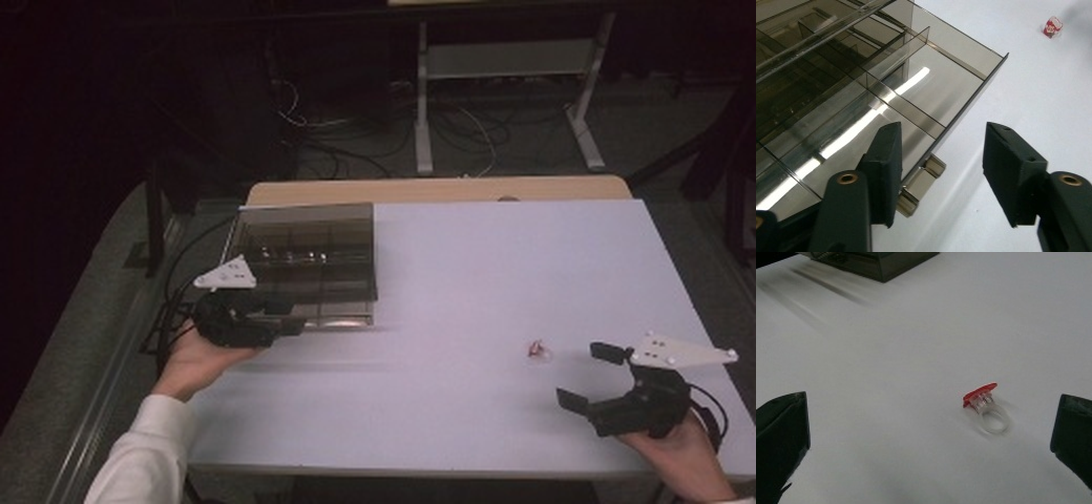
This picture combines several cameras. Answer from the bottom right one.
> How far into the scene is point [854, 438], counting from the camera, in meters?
That's 0.181 meters.
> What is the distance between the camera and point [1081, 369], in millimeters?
I'd say 204 millimeters.
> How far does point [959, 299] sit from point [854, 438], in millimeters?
Just about 208 millimeters.
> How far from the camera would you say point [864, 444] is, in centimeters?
17.6 centimeters from the camera.
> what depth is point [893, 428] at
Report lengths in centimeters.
Looks like 18.4 centimeters.
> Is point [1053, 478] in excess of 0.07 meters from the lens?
yes
